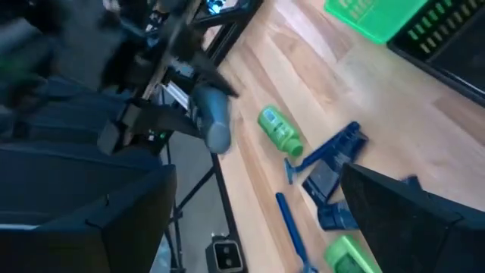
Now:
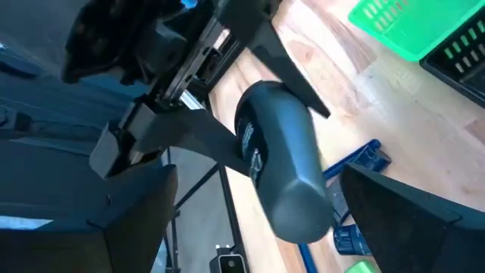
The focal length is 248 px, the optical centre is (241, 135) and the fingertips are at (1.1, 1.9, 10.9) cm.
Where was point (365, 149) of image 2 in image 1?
[345, 131]
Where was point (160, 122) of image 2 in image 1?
[143, 113]
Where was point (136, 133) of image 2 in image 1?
[128, 122]
